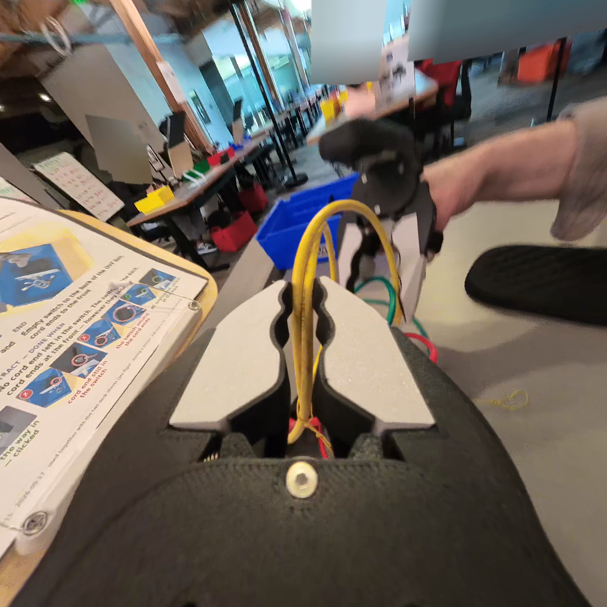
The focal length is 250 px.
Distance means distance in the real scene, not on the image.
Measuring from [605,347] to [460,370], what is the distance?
5.46 inches

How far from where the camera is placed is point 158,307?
283mm

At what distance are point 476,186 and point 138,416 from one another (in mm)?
333

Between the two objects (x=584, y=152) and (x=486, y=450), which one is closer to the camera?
(x=486, y=450)

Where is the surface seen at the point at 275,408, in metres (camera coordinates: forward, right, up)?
(0.070, -0.008, -0.029)

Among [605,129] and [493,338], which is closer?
[605,129]

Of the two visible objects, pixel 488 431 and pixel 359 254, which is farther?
pixel 359 254

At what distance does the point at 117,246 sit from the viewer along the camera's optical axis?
0.313m

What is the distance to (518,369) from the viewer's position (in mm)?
283

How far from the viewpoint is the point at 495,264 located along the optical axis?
0.372 meters

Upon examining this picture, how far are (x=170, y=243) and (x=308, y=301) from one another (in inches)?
176.80

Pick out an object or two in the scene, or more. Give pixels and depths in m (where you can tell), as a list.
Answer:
- tan board (210,289): 0.333 m
- black armrest (538,282): 0.327 m
- blue bin (289,223)
- printed sheet (82,331): 0.243 m
- grey table (509,377): 0.280 m

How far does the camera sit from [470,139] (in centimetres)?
261.0

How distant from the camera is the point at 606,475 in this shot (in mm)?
205

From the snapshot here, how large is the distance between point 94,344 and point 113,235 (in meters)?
0.154

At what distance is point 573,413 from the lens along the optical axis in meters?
0.239

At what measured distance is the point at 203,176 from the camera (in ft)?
8.326

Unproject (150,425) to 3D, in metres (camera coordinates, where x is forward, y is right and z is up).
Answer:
(0.062, -0.037, -0.030)
